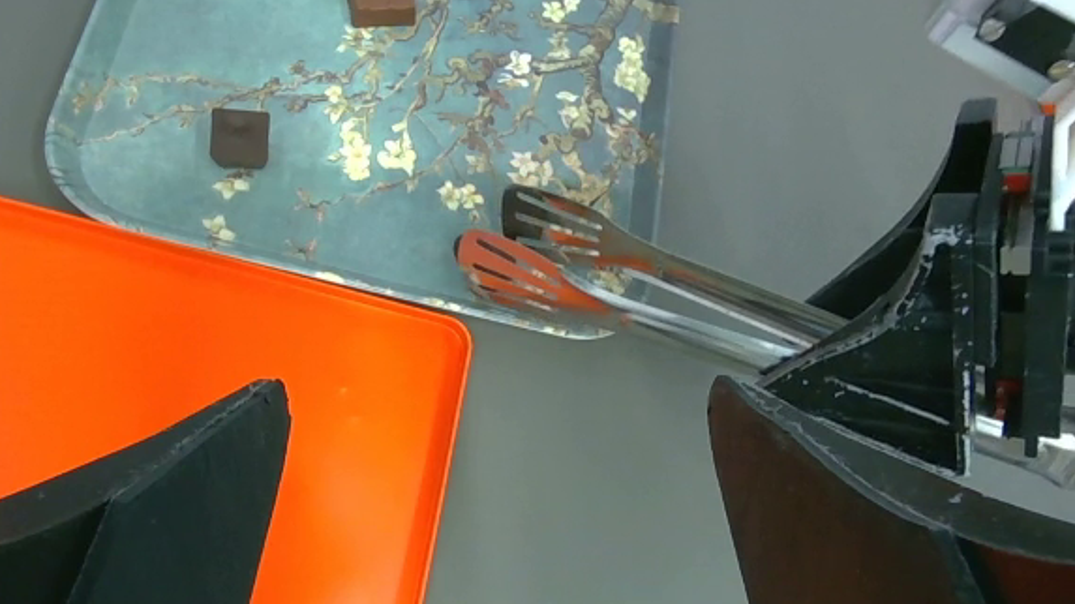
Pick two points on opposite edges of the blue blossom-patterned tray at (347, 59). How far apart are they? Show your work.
Actual span ≈ 31.9 cm
Edges: (84, 30), (664, 95)
Span in the image = √((664 − 84)² + (95 − 30)²) = 584 px
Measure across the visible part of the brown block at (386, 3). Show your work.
Actual span ≈ 3.5 cm
Edges: (350, 5), (413, 2)
Span in the image = √((413 − 350)² + (5 − 2)²) = 63 px
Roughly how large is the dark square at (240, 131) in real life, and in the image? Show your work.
Actual span ≈ 2.8 cm
Edges: (240, 109), (240, 167)
Span in the image = 167 − 109 = 58 px
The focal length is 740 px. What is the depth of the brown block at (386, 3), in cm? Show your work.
Depth = focal length × actual span / span in the image = 740 × 3.5 / 63 = 41.1 cm
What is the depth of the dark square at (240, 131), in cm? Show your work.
Depth = focal length × actual span / span in the image = 740 × 2.8 / 58 = 35.7 cm
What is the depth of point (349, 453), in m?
0.346
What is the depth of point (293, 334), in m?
0.351
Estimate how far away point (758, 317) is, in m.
0.299
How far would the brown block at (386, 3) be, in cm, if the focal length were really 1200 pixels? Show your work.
Depth = focal length × actual span / span in the image = 1200 × 3.5 / 63 = 66.7 cm
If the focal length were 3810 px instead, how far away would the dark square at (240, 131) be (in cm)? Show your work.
Depth = focal length × actual span / span in the image = 3810 × 2.8 / 58 = 183.9 cm
